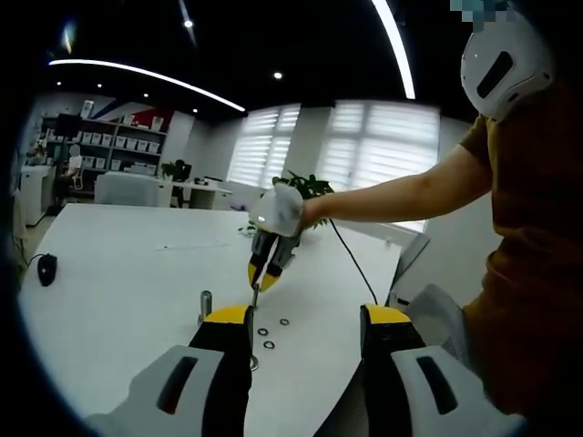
| the spot at pixel (178, 287) distance from lens | 1.1 ft |
| sensor-to-spot at pixel (390, 127) distance | 7.1 ft |
| the spot at pixel (327, 380) to the spot at pixel (230, 171) dist | 14.5 ft |
| depth reading for the spot at pixel (230, 171) | 13.4 ft |
| the spot at pixel (321, 354) distance from viewpoint | 0.9 ft |
| the spot at pixel (231, 137) depth value | 13.7 ft |
| estimated depth of the spot at pixel (327, 380) | 0.7 ft |
